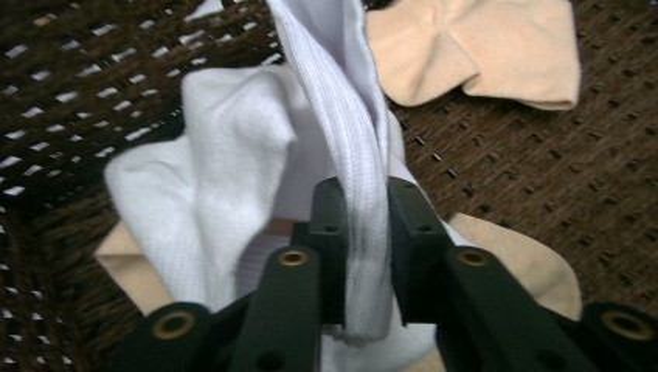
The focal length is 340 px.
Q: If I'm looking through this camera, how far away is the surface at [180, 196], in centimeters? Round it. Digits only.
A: 11
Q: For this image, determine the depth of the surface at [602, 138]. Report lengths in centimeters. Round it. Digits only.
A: 18
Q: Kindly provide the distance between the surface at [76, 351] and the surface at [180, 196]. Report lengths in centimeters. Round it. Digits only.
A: 9
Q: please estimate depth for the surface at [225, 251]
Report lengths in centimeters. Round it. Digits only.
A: 9
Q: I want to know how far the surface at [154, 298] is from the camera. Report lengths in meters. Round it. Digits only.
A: 0.14
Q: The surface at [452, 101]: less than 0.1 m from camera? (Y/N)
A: N
